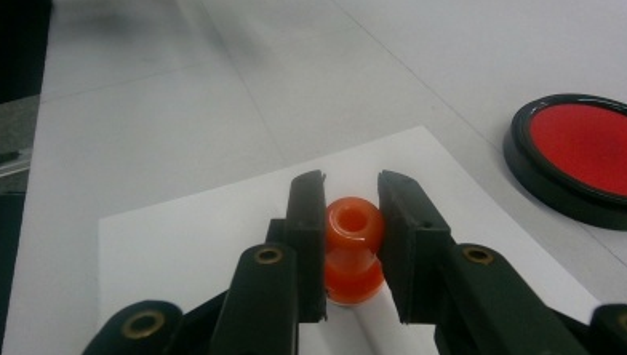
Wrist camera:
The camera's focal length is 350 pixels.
In this image, the depth of the orange stamp at pixel (x=352, y=250) is roughly 3.3 in.
In this image, the depth of the surface at (x=261, y=146) is roughly 6.5 in.
In this image, the depth of the surface at (x=595, y=163) is roughly 5.3 in.
In this image, the depth of the surface at (x=39, y=192) is roughly 5.9 in.
